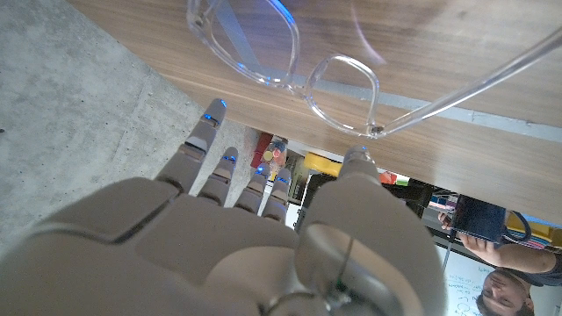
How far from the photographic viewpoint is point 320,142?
1.220 ft

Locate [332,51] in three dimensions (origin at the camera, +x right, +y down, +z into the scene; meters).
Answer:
(0.041, -0.077, 0.146)

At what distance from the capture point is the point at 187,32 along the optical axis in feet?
0.64

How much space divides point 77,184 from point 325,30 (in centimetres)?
36.1

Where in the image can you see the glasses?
(283, 53)

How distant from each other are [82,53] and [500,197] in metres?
0.62

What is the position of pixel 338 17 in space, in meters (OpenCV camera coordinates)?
(0.037, -0.081, 0.118)

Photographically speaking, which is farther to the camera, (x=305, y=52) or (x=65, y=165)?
(x=65, y=165)

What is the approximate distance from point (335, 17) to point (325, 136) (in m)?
0.22

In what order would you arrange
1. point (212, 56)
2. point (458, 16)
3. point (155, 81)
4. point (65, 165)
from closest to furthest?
point (458, 16), point (212, 56), point (65, 165), point (155, 81)

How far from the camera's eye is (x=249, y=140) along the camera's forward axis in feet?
2.33

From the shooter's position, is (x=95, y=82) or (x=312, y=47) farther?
(x=95, y=82)

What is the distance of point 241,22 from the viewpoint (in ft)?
0.50

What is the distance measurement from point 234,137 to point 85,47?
391 mm

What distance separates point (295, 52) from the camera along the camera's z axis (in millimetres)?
140

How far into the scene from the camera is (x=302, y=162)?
2.922 feet

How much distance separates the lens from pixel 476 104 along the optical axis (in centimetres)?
14.4

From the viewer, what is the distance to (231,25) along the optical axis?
0.16 metres
